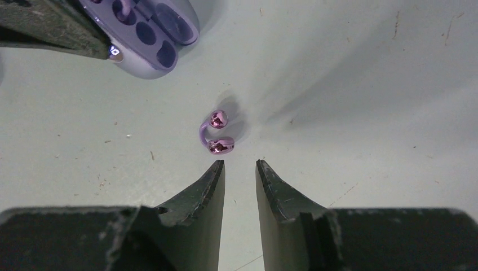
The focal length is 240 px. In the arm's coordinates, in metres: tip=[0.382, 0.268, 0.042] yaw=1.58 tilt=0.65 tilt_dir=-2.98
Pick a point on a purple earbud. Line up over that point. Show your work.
Purple earbud: pixel (220, 146)
Where the gripper would land: (244, 151)
Error right in the picture ≈ -0.016 m
Error up in the picture ≈ 0.005 m
Picture right, in the arm's axes = (cos(yaw), sin(yaw)) = (cos(1.58), sin(1.58)) = (-0.009, 1.000)
Picture up, in the arm's axes = (-sin(yaw), cos(yaw)) = (-1.000, -0.009)
Move = error right × picture right + error up × picture up = -0.016 × (-0.009, 1.000) + 0.005 × (-1.000, -0.009) = (-0.005, -0.016) m
Target = tip + move = (0.382, 0.268) + (-0.005, -0.016) = (0.377, 0.252) m
Length of the move = √((-0.005)² + (-0.016)²) = 0.017 m
Lined up to begin with (within 0.02 m)? 0.017 < 0.02, so yes
